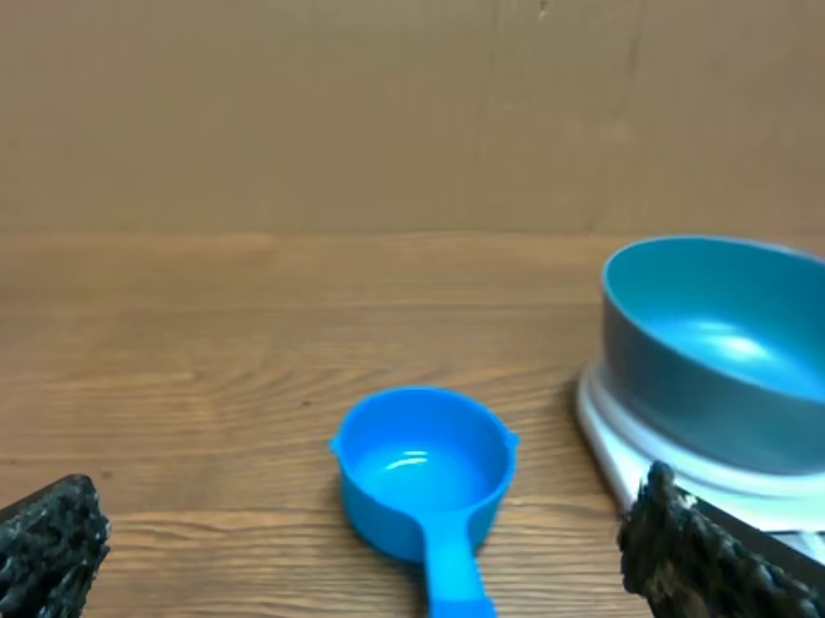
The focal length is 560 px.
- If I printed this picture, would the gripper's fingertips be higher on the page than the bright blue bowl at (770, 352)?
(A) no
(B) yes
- (A)
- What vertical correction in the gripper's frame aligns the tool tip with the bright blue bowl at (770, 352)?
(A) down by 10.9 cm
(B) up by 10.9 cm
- (A)
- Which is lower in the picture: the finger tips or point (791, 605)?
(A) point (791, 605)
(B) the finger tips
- (A)
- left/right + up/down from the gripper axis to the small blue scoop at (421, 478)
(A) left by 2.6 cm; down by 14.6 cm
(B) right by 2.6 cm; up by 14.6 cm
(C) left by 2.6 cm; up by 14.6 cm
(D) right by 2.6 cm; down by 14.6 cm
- (D)
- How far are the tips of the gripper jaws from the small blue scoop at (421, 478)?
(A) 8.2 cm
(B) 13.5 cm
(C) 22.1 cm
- (C)
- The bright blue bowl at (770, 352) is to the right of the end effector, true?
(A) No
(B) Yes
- (B)
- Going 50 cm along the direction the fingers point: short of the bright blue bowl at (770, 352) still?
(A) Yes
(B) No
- (B)
